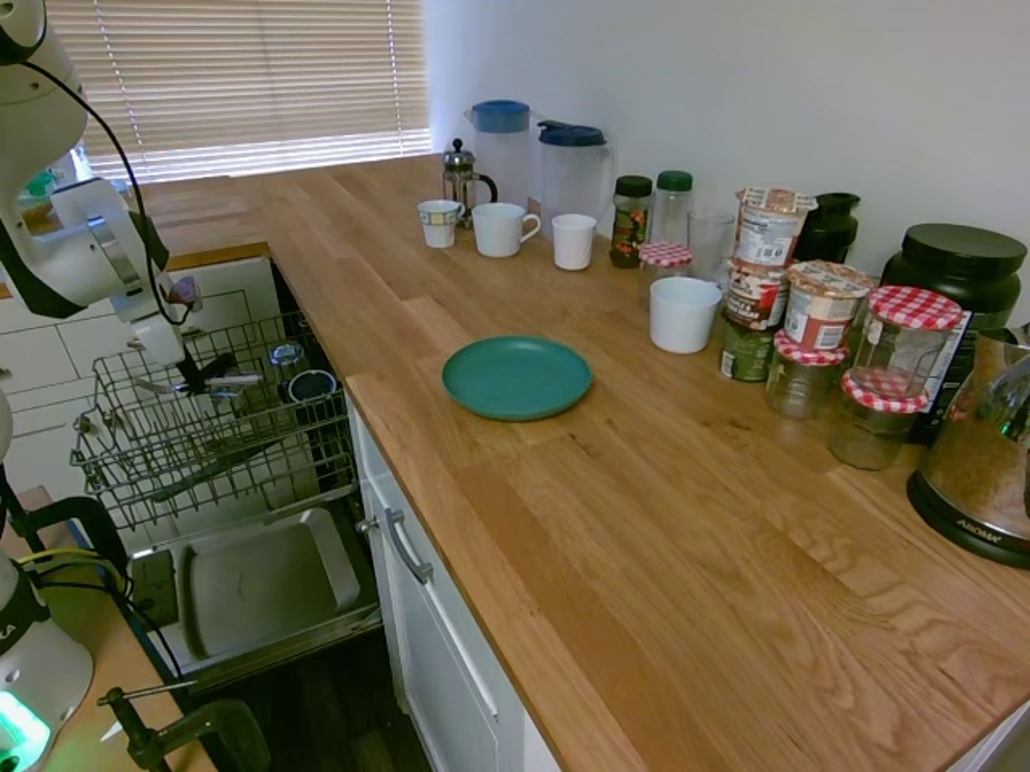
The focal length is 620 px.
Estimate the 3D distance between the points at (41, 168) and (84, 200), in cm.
17.2
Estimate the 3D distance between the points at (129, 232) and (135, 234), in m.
0.007
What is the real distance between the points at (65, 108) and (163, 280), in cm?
33.8
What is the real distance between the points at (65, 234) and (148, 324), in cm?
15.6
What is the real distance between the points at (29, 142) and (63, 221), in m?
0.251
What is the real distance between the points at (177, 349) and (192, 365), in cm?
11.4
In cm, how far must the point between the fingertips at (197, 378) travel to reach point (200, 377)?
1.4
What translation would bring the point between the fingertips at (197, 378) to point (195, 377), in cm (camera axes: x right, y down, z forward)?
0.4, -0.3, -1.3
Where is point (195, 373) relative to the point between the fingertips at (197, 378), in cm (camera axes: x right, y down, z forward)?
0.6, -0.8, -1.7
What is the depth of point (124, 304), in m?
0.880
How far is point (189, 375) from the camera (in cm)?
103.8
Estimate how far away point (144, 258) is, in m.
0.818
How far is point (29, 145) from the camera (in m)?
0.629
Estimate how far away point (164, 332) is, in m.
0.905
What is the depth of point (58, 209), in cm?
83.5
